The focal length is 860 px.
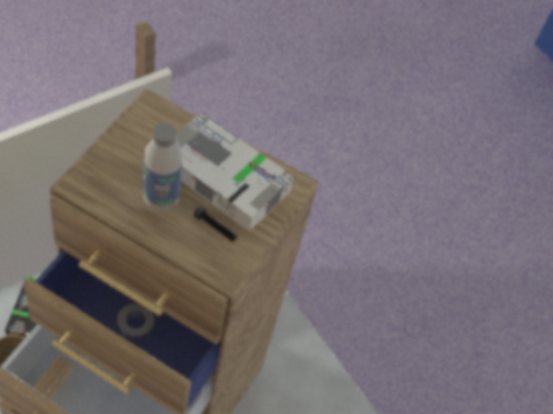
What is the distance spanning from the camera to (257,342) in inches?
59.97

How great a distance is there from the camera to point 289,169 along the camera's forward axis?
1271mm

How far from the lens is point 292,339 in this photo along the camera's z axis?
72.01 inches

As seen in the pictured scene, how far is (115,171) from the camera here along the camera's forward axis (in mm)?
1225

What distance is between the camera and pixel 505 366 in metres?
2.662

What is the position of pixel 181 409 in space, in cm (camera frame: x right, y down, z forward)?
(-14.0, 30.1, 126.2)

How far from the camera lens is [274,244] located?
119.5 cm

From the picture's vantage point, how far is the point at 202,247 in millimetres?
1172

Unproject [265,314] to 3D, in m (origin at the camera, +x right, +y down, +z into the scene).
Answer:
(-0.019, 0.181, 1.445)

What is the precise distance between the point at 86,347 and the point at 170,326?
14.5 centimetres

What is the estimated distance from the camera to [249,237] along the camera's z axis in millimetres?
1192

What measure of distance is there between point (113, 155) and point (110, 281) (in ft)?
0.613

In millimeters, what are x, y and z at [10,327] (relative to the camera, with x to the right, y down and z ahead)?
(-522, 238, 1645)

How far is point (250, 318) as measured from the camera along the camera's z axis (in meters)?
1.330
